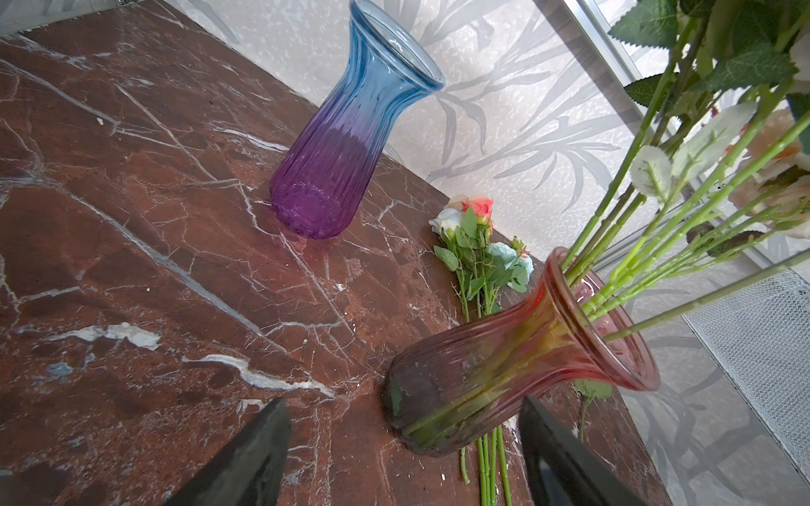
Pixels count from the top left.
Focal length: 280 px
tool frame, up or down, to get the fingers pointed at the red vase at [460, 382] Move down.
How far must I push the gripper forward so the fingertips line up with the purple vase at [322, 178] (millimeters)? Around 244 millimeters forward.
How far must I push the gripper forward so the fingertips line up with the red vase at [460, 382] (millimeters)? Around 106 millimeters forward.
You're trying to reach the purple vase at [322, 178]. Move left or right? That's left.
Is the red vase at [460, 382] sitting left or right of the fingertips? Right for the red vase at [460, 382].
